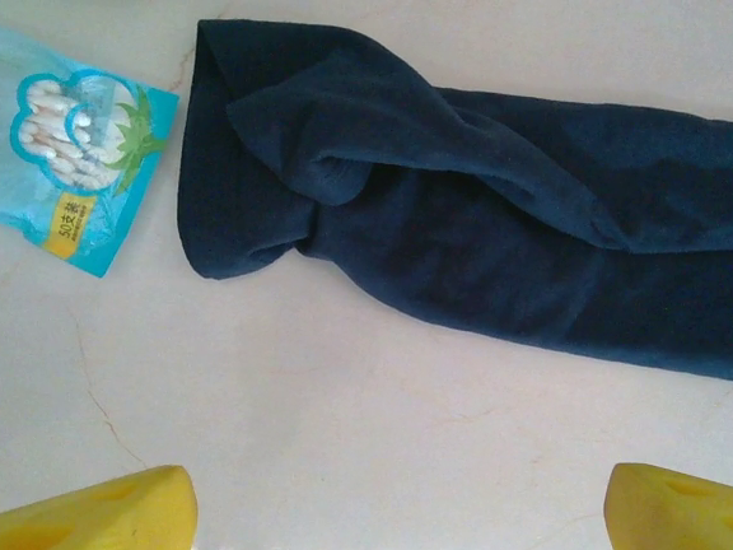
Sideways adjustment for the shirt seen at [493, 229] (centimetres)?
5.1 cm right
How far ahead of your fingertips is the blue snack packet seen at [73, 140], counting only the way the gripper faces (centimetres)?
~16.6 cm
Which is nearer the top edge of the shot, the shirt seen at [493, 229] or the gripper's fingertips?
the shirt seen at [493, 229]
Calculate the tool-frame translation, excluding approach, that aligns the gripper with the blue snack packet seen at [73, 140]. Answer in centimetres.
14.8 cm left, then 4.2 cm up
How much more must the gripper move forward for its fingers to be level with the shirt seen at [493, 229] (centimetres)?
~18.6 cm
